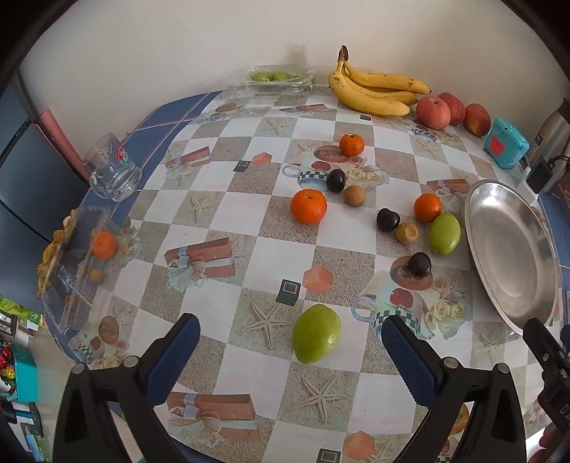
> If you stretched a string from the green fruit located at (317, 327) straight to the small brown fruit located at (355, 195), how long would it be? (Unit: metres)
Approximately 0.149 m
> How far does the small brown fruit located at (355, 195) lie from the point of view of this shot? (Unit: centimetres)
Approximately 23.2 cm
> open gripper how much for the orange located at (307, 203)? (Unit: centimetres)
Approximately 3.8 cm
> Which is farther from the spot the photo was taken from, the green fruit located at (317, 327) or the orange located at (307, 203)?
The orange
